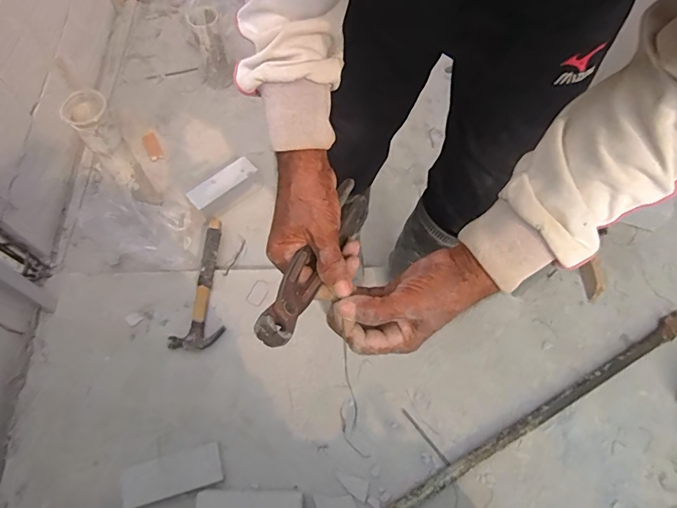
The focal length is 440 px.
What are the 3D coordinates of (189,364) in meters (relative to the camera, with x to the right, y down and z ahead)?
(-0.345, 0.252, 0.987)

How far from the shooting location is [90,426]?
36.62 inches

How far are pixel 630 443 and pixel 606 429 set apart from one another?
0.158 feet

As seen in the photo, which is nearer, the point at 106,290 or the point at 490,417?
the point at 490,417

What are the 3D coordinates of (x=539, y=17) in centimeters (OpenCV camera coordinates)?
(23.2, -27.7, 52.1)

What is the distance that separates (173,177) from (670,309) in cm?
134.2

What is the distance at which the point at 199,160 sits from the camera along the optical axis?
1312 mm

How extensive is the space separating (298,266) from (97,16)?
58.52 inches

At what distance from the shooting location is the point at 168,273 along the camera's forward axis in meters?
1.095

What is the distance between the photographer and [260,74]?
1.142 ft

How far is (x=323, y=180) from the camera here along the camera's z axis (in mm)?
371

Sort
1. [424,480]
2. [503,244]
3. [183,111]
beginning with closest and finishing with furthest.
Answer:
[503,244]
[424,480]
[183,111]

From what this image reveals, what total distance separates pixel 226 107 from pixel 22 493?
1151 mm

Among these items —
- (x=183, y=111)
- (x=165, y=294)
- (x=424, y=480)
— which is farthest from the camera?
(x=183, y=111)

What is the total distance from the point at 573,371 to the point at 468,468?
33.2cm

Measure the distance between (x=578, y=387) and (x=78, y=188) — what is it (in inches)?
54.47

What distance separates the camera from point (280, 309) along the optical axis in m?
0.337

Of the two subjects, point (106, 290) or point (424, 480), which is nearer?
point (424, 480)

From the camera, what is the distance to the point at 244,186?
122.9cm

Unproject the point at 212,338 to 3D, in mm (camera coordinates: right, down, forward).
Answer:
(-303, 200, 1024)

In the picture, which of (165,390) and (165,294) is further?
(165,294)

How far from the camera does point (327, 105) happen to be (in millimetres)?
380

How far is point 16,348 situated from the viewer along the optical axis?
3.121ft
